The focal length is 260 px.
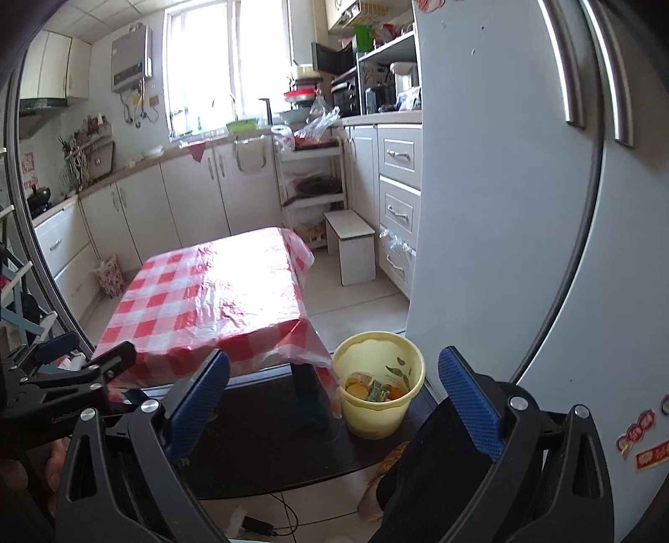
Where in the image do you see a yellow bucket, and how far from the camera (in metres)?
(379,384), 0.652 metres

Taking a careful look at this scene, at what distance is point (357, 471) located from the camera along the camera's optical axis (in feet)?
1.777

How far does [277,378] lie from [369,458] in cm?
41.7

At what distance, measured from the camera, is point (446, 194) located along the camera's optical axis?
0.455 metres

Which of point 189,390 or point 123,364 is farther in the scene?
point 123,364

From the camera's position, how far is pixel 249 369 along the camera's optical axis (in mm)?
403

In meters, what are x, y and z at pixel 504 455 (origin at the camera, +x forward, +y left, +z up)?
(0.044, -0.044, -0.046)

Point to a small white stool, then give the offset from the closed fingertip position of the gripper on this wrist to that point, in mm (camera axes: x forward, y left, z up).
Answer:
[351, 251], offset (1047, -76, 170)

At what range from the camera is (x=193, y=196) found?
4.560 ft

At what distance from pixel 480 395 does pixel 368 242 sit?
1.124 metres

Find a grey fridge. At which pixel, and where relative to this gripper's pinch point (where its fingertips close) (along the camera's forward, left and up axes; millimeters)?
(523,209), offset (162, -274, 140)

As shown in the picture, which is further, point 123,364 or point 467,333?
point 467,333

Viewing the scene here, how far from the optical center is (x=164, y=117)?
1.404m

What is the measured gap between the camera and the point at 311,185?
1.450 meters

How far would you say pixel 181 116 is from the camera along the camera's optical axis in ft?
4.917

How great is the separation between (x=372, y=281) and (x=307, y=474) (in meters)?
0.937

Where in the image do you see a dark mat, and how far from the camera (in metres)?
[272,439], 0.634 metres

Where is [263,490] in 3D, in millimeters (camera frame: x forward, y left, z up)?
(494, 190, -560)

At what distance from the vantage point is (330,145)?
4.225 ft

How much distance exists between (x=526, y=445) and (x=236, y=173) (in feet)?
5.457

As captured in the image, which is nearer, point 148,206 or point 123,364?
point 123,364
